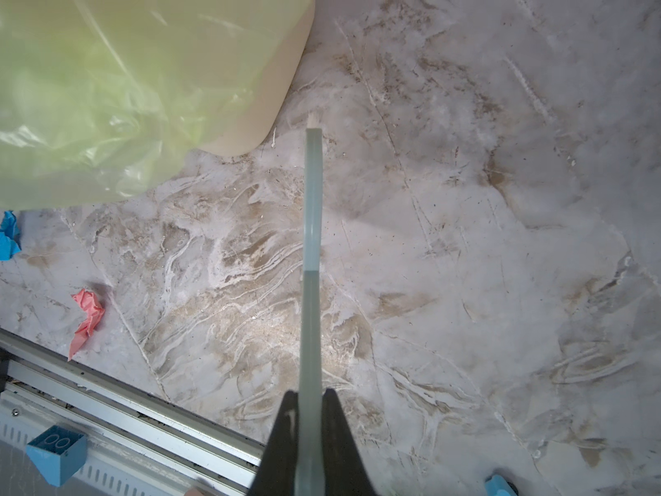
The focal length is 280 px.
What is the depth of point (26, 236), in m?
0.34
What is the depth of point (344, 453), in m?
0.07
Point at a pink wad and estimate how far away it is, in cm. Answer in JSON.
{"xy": [86, 298], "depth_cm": 31.7}
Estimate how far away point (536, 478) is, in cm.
27.3
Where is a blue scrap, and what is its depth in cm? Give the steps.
Pixel: (6, 236)
Opposite edges: (3, 218), (10, 258)
Apparent size = √((10 - 3)² + (258 - 218)²) = 41 px
True size ≈ 4.8 cm
Distance from the camera = focal length · true size / apparent size = 280 · 4.8 / 41 = 32.8 cm
